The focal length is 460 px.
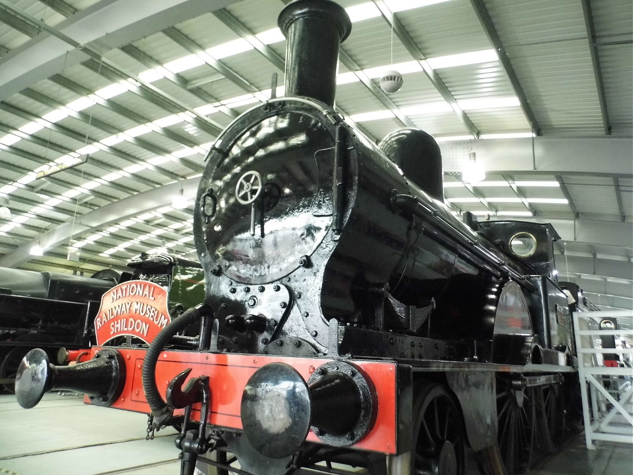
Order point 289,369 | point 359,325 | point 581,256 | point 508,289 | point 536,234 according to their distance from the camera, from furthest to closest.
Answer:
1. point 581,256
2. point 536,234
3. point 508,289
4. point 359,325
5. point 289,369

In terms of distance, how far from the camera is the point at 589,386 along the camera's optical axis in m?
6.84

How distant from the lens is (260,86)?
9.00 meters

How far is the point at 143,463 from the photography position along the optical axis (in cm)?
375

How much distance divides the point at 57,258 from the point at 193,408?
2661 cm

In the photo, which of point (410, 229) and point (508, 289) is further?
point (508, 289)

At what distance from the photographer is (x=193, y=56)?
8164mm

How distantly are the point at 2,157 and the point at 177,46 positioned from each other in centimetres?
828

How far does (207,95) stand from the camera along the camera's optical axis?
9586mm

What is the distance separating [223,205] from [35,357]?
120cm

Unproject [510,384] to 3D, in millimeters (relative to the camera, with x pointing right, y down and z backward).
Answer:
(1439, 1092, -3424)

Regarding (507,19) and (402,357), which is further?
(507,19)

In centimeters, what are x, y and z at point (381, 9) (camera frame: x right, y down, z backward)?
(93, -327, -663)

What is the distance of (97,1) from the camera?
23.3 feet

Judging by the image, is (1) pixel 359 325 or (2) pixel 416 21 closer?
(1) pixel 359 325

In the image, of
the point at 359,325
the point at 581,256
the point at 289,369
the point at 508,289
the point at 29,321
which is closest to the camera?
the point at 289,369

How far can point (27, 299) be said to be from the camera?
7555 millimetres

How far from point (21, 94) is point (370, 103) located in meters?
7.51

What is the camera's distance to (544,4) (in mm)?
6188

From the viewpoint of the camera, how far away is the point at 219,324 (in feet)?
8.07

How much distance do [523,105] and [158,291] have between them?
811cm

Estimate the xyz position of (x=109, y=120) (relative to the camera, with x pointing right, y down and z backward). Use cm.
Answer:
(-493, -278, -1099)

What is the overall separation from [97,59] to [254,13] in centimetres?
287
